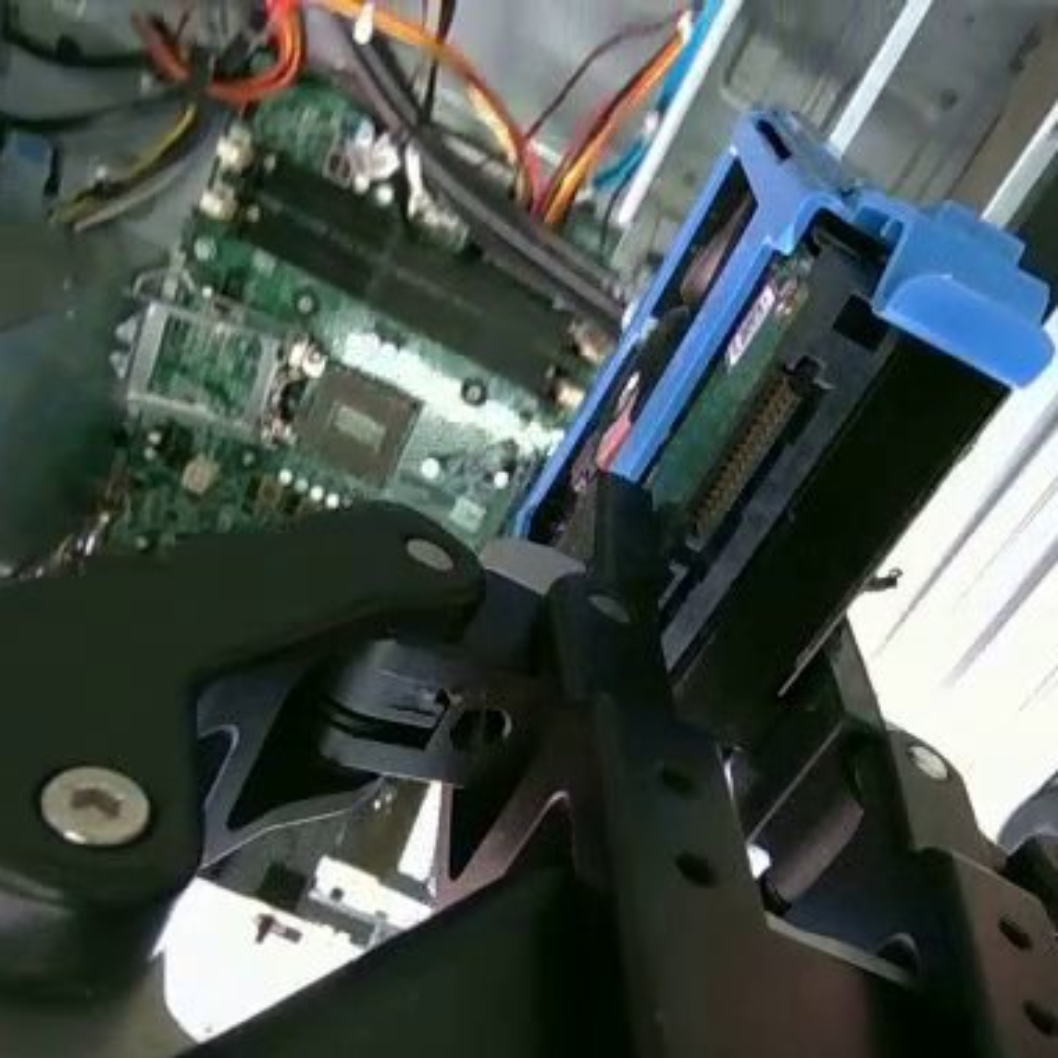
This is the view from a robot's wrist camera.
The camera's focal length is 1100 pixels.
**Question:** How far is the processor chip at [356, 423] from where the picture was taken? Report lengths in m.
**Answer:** 0.459 meters

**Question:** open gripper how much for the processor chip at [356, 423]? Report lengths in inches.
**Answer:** 1.7 inches

